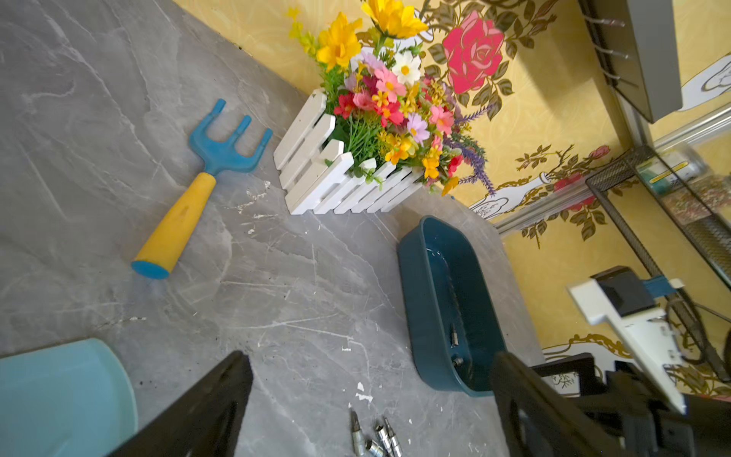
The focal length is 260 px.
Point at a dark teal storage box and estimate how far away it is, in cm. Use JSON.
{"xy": [442, 281], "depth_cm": 47.8}
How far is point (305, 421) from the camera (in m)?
0.233
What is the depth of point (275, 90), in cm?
41.3
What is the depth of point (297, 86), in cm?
48.0
